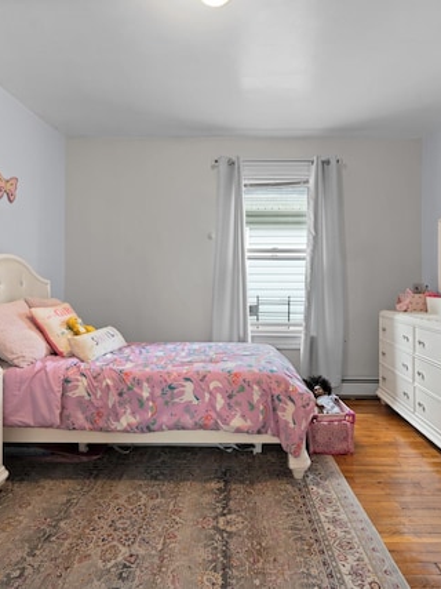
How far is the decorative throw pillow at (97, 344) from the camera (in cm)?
281.0
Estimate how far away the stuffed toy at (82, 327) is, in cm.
293.9
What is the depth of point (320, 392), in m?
3.355
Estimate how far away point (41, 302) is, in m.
3.115
